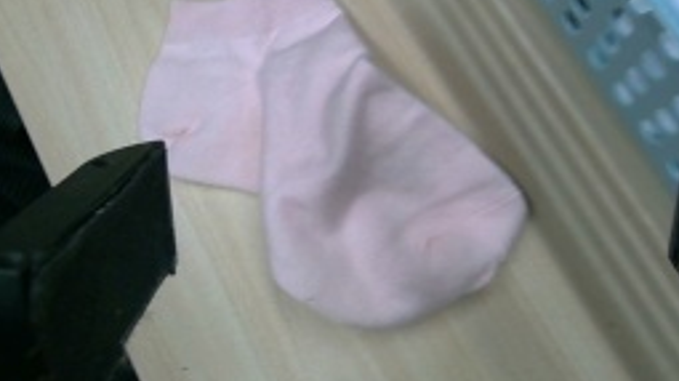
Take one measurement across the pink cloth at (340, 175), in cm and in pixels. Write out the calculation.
Real span ≈ 15.9 cm
Endpoints: (177, 3), (455, 297)
Apparent span = √((455 − 177)² + (297 − 3)²) = 405 px
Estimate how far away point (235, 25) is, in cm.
23.2
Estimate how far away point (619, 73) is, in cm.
18.4
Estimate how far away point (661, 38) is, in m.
0.147
